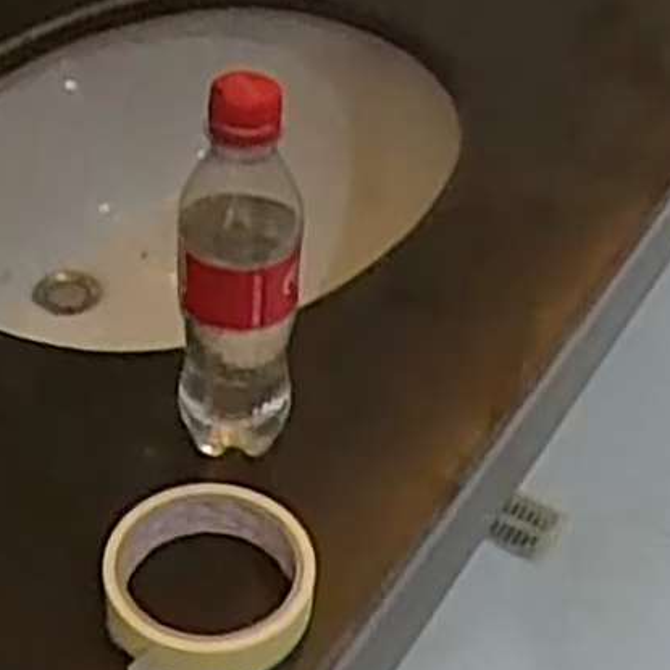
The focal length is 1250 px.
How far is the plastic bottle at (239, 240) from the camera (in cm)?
56.4
